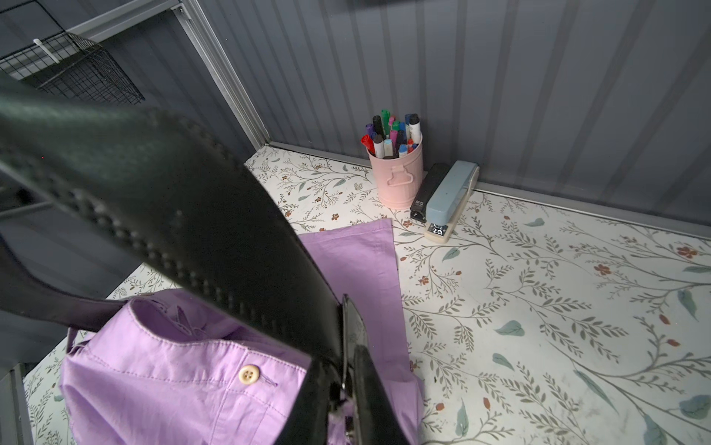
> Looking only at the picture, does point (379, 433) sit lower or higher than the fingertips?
Lower
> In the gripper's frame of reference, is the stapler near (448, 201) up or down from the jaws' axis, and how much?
5.9 centimeters down
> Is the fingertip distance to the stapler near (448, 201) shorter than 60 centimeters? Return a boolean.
True
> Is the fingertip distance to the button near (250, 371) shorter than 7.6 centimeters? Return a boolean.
False
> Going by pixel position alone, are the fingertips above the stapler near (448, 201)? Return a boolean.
False
